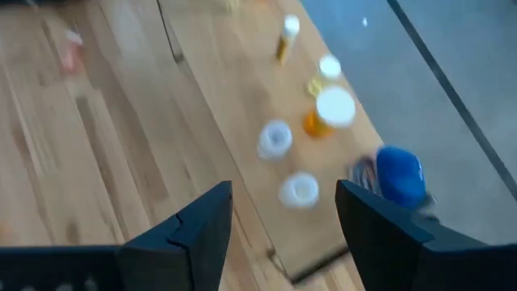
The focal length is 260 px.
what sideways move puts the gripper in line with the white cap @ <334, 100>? Right: 6.9 centimeters
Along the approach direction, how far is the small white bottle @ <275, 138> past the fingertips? About 16.6 centimeters
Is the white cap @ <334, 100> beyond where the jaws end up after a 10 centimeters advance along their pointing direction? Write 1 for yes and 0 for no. 1
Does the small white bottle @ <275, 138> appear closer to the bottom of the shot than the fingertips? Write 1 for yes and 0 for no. 0
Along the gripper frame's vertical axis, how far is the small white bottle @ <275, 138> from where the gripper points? Down: 3.4 centimeters
